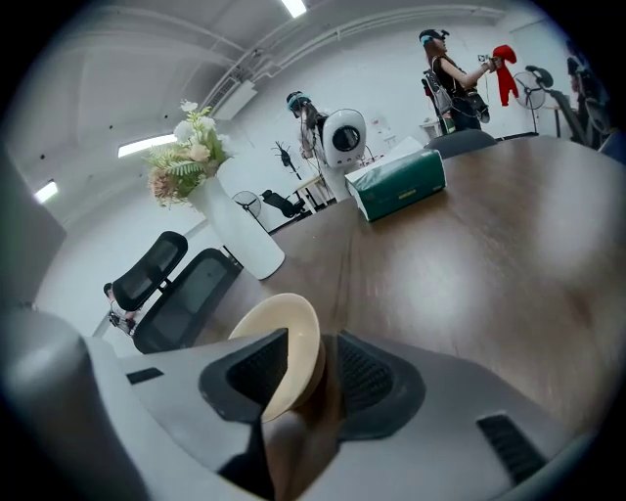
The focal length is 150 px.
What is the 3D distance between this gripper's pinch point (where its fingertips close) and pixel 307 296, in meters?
0.095

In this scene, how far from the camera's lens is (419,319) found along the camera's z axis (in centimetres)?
10.2

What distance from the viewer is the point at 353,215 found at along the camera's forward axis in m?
0.314

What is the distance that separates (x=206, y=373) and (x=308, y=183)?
2460mm

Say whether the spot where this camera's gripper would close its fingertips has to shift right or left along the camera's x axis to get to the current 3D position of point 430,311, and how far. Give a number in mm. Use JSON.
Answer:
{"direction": "right", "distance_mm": 105}

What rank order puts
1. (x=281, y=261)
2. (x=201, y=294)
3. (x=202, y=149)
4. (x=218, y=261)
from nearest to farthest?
(x=202, y=149) < (x=281, y=261) < (x=201, y=294) < (x=218, y=261)

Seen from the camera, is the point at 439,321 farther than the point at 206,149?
No

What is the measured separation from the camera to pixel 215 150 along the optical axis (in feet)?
0.679

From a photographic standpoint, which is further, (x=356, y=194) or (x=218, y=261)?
(x=218, y=261)

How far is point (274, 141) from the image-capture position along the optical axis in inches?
97.00

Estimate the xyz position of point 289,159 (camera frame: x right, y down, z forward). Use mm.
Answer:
(-480, -1954, 2618)

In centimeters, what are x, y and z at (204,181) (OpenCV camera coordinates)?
(-19.6, -13.7, 21.7)

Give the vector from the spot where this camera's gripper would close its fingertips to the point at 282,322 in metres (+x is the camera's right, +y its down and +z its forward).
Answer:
(-0.027, 0.018, 0.045)

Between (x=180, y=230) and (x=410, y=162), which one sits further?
(x=180, y=230)

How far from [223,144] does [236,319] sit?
1.113 feet

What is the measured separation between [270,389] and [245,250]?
25.8cm

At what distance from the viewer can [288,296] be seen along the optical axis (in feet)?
0.476

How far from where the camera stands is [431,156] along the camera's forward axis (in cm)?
17.0

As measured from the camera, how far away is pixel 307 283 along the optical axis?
0.225m

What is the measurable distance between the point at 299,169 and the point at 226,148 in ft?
9.616

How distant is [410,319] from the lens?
106 mm

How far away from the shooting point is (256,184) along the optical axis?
10.098 feet

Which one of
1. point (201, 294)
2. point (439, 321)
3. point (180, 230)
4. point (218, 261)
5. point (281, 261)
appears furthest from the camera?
point (180, 230)

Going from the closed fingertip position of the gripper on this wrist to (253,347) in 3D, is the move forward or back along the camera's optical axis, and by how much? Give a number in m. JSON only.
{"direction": "back", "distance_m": 0.036}

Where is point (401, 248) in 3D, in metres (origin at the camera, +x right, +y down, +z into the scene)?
(0.111, -0.011, 0.170)

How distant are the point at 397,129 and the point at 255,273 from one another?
3068mm

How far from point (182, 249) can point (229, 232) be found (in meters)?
0.418
